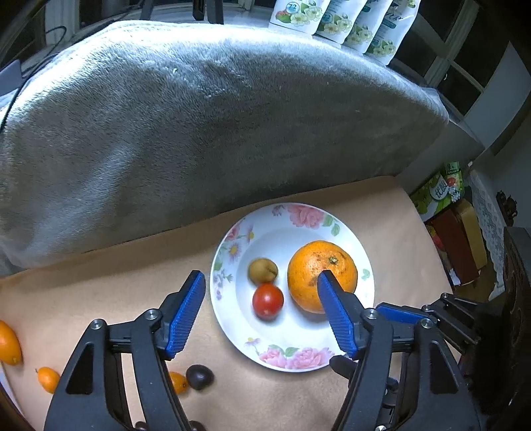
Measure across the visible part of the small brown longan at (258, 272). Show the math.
Real size ≈ 2.9 cm
Opposite edges: (248, 272), (278, 272)
Size in the image = 278 − 248 = 30 px
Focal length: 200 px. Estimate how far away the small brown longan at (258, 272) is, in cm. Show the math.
Distance = focal length × real size / size in the image = 200 × 2.9 / 30 = 19.3 cm
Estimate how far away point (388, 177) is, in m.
0.331
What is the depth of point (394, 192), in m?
0.320
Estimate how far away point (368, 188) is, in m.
0.299
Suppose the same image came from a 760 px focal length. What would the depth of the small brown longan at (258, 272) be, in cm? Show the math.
Distance = focal length × real size / size in the image = 760 × 2.9 / 30 = 73.5 cm
